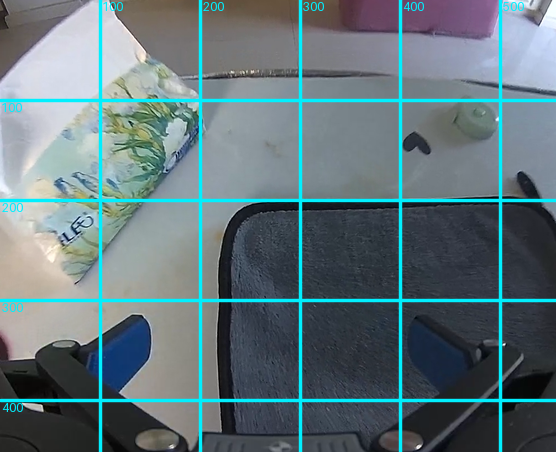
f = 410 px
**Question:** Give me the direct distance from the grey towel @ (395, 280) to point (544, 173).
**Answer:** Around 0.216 metres

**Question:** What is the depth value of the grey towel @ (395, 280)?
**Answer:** Around 0.293 metres

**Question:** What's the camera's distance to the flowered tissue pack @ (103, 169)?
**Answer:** Around 0.267 metres

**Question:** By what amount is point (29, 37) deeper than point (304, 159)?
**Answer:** Around 1.228 metres

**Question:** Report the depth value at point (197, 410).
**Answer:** Around 0.255 metres

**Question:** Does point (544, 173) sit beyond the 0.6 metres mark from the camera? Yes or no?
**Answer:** No

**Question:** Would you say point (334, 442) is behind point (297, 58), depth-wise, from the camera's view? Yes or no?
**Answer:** No

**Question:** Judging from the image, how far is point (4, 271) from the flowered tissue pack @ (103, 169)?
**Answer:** Around 0.138 metres

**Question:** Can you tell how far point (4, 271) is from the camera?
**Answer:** Around 0.293 metres

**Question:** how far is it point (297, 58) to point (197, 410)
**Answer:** Around 1.444 metres

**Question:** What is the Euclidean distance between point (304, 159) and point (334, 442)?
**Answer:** Around 0.305 metres

